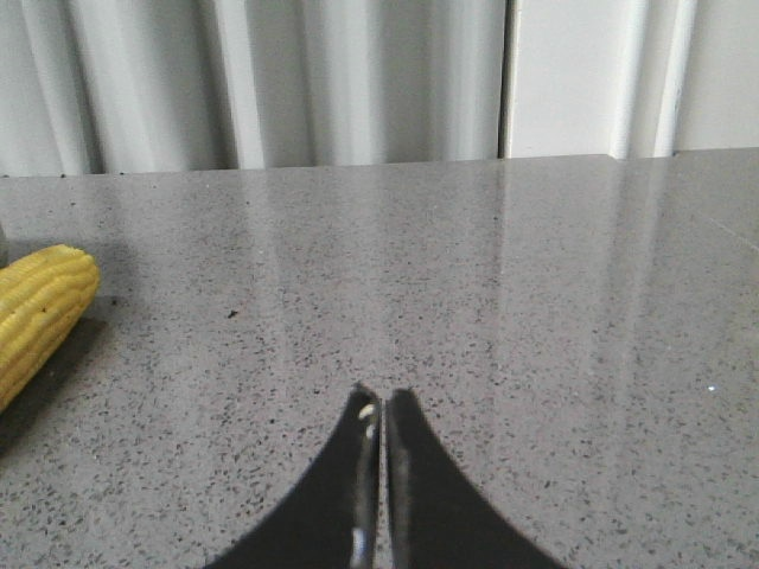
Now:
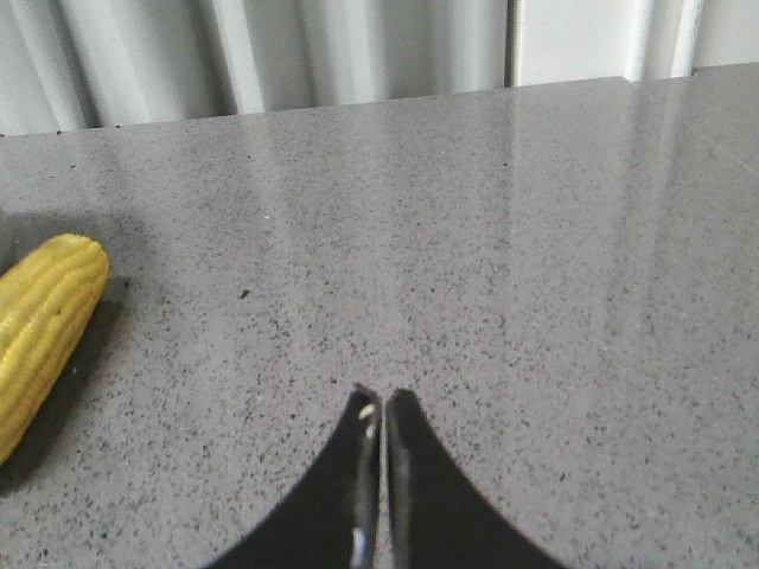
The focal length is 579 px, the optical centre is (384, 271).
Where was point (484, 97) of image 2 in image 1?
[476, 165]
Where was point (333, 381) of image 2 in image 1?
[316, 391]
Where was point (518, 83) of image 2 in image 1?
[509, 155]
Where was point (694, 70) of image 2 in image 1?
[675, 152]
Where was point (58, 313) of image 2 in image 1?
[43, 311]
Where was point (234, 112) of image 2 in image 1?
[236, 167]
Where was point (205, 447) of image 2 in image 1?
[179, 446]
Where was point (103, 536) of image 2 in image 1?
[62, 523]
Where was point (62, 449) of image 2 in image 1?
[29, 443]
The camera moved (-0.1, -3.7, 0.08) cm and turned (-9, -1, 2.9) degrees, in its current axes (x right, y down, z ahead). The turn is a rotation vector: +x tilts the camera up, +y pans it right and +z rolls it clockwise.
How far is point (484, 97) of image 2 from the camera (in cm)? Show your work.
In image 1: (476, 165)
Lens distortion: small
Corrected for the turn = (476, 165) rotated by (9, 1, -2.9) degrees = (483, 62)
Disparity in y = 62 - 97 = -35 px
Pixels from centre = 62 - 271 = -209 px
Depth = (focal length * move down - pixels from centre * move ahead) / disparity = (579 * (-3.7) - (-209) * 0.08) / (-35) = (-2142.3 - (-16.72)) / (-35) = -2125.58 / (-35) = 60.7 cm
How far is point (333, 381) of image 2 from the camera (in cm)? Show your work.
In image 1: (316, 391)
Lens distortion: small
Corrected for the turn = (316, 391) rotated by (9, 1, -2.9) degrees = (331, 301)
Disparity in y = 301 - 381 = -80 px
Pixels from centre = 301 - 271 = 30 px
Depth = (focal length * move down - pixels from centre * move ahead) / disparity = (579 * (-3.7) - 30 * 0.08) / (-80) = (-2142.3 - 2.4) / (-80) = -2144.7 / (-80) = 26.8 cm
